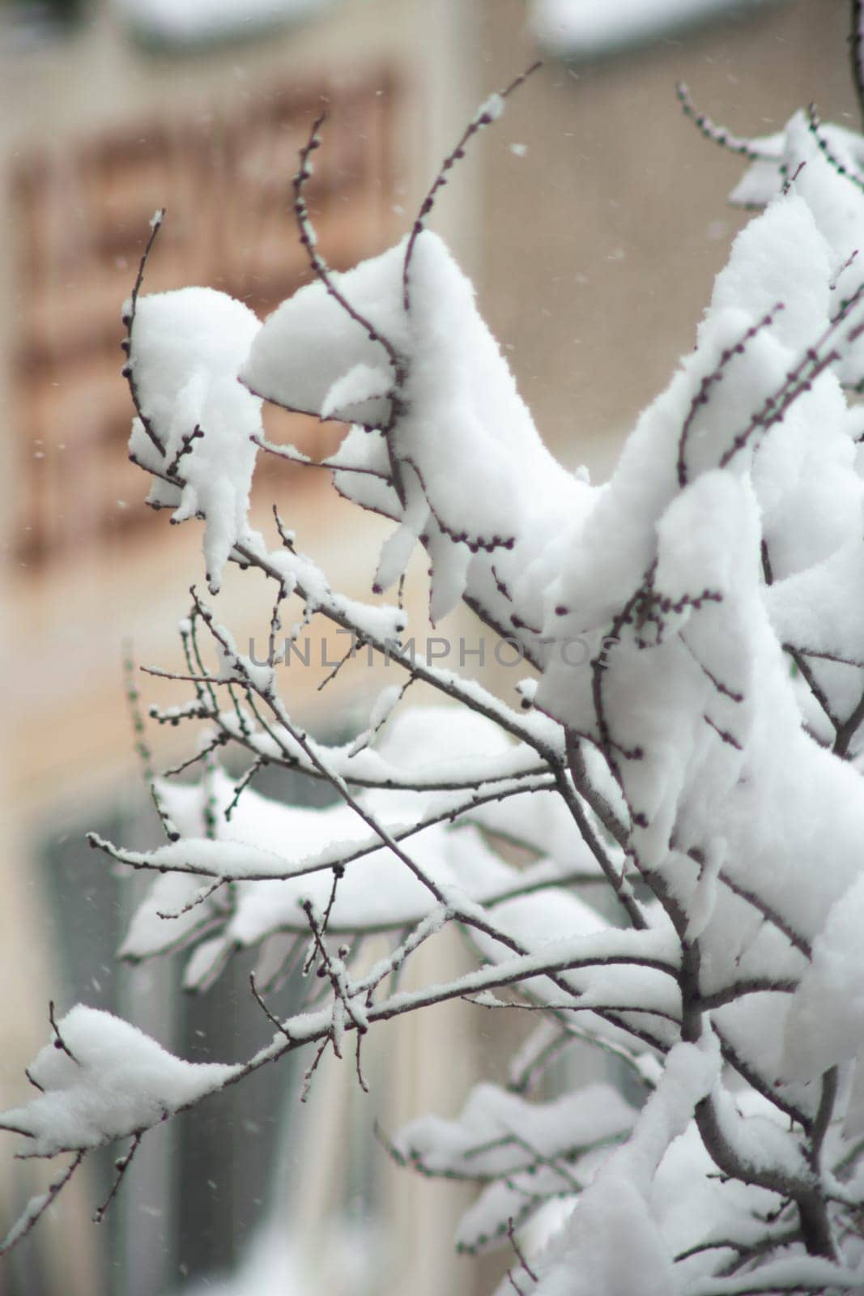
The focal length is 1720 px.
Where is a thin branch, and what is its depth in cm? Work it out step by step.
Position in the image: (449, 165)
Endpoints: (402, 302), (539, 61)
Size in the image = √((539 - 402)² + (302 - 61)²) = 277 px
Real size ≈ 14.9 cm
Distance from the camera = focal length · real size / size in the image = 1720 · 14.9 / 277 = 92.5 cm
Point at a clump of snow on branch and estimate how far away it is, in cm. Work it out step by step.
Position in the image: (197, 410)
Endpoints: (184, 288), (215, 589)
Size in the image = √((215 - 184)² + (589 - 288)²) = 303 px
Real size ≈ 19.3 cm
Distance from the camera = focal length · real size / size in the image = 1720 · 19.3 / 303 = 109.6 cm
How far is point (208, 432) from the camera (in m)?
1.10
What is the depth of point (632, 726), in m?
0.95
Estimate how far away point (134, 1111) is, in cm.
114.8
